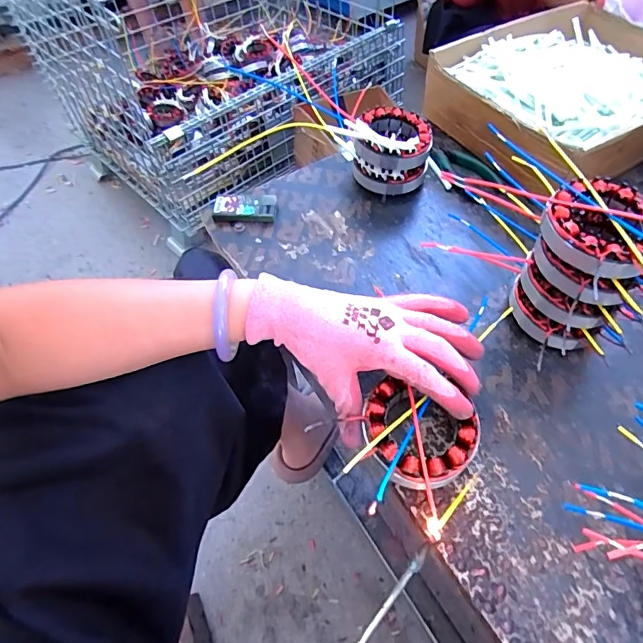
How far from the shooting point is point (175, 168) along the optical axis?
1.04m

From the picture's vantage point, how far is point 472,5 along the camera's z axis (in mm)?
858

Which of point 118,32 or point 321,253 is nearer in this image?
point 321,253

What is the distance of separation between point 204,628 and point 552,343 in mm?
713

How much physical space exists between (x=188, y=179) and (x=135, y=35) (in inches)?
29.61

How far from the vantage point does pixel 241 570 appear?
2.796 feet

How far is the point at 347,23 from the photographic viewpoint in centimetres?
131.6

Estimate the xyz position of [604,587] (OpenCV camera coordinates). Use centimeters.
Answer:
(19.3, 17.6, 31.5)

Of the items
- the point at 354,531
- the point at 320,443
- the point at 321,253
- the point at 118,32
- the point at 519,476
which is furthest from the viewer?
the point at 118,32

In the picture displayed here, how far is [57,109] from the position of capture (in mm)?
1641

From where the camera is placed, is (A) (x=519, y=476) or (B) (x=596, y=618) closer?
(B) (x=596, y=618)

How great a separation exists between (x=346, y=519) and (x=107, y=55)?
1200 mm

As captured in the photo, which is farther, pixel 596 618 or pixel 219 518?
pixel 219 518

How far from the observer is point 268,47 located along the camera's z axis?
1.25 m

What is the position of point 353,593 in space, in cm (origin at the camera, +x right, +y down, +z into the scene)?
(6.0, 44.1, 82.0)

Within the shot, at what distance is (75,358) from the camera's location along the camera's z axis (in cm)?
34.3

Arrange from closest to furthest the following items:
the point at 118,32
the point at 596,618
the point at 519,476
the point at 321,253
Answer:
1. the point at 596,618
2. the point at 519,476
3. the point at 321,253
4. the point at 118,32

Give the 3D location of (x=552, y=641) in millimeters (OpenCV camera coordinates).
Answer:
(148, 199, 302)

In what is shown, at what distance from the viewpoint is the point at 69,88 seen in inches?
48.15

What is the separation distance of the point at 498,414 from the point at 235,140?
3.053 ft

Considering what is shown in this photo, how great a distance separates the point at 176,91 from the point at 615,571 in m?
1.35

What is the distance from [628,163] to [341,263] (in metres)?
0.38

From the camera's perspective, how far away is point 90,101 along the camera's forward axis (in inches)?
47.11
